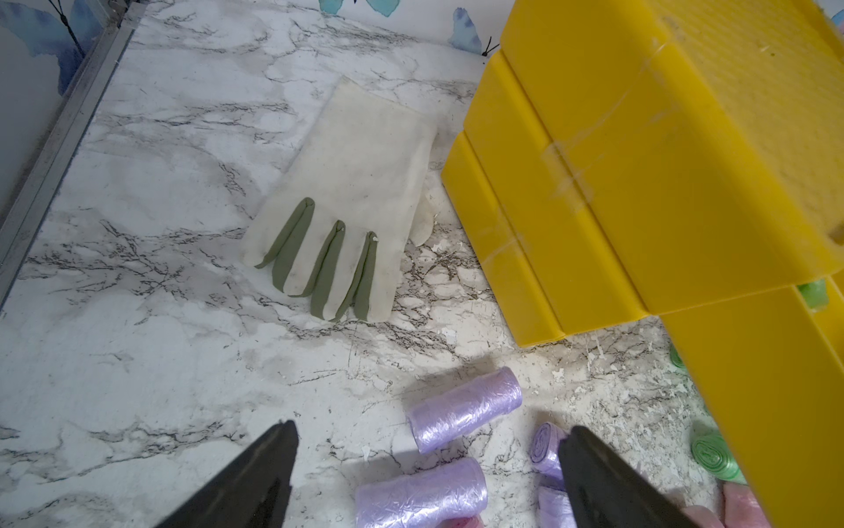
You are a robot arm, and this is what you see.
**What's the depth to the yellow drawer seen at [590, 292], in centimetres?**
20.0 centimetres

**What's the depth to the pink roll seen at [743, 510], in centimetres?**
28.0 centimetres

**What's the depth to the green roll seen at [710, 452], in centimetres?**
29.3 centimetres

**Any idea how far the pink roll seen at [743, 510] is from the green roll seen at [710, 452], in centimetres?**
5.0 centimetres

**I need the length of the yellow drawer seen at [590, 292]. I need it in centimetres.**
19.6 centimetres

